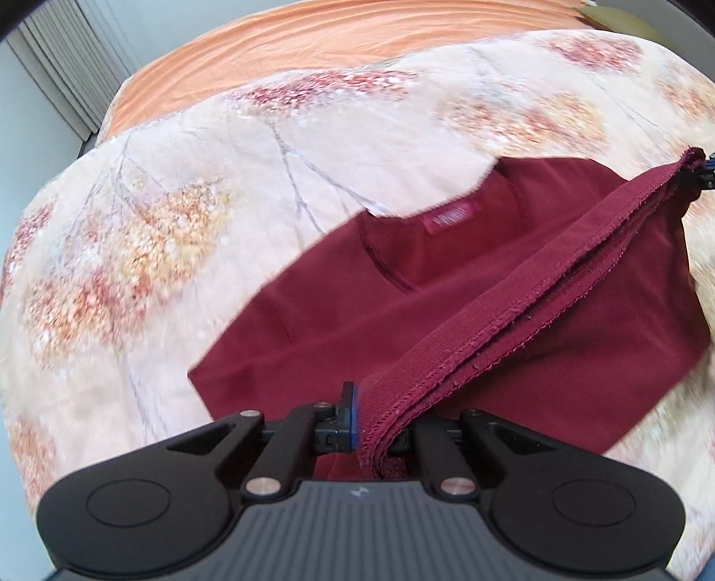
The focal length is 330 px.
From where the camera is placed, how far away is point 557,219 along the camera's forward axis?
27.8cm

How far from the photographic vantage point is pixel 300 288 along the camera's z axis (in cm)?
25.7

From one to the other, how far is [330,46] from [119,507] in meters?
0.89

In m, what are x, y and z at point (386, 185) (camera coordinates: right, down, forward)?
(0.024, -0.117, 0.297)

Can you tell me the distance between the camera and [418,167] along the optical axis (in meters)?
0.30

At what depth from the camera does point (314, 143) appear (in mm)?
314

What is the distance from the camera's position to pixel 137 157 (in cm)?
30.3

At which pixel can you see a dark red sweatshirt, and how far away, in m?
(402,313), 0.258 m

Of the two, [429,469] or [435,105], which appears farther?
[435,105]

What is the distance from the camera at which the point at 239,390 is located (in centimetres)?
23.7

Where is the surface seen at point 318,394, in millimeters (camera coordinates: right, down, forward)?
(-32, 65, 245)

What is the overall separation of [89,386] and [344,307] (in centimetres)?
27.1

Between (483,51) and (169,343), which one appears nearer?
(169,343)

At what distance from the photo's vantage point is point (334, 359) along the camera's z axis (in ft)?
0.82

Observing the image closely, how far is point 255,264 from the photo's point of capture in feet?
0.92

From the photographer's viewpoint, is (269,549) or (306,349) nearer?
(269,549)

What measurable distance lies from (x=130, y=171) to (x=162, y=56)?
88.6 cm

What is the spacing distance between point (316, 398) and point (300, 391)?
0.045 feet
